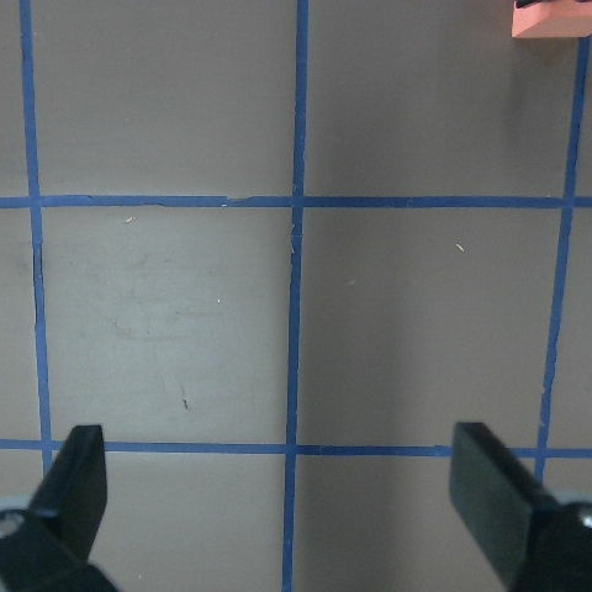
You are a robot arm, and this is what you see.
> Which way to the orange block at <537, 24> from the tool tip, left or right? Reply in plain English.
With respect to the fingers, the orange block at <537, 24> is located on the right.
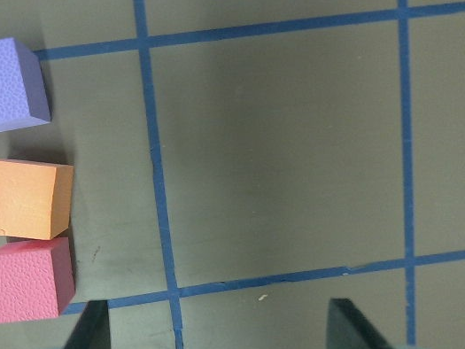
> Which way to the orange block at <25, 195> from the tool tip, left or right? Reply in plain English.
With respect to the fingers, the orange block at <25, 195> is located on the left.
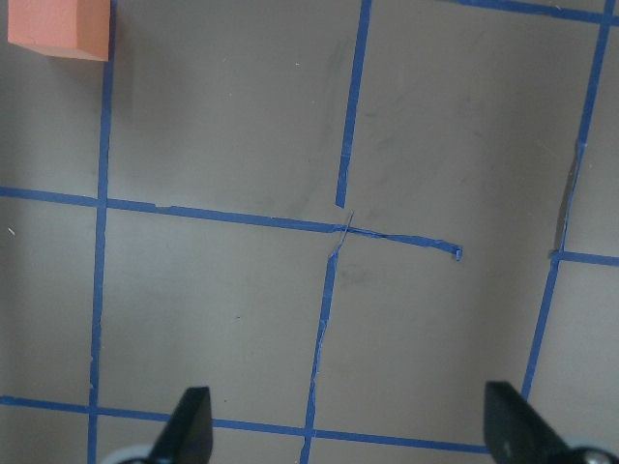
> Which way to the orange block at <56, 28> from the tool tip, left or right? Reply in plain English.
With respect to the fingers, the orange block at <56, 28> is located on the left.
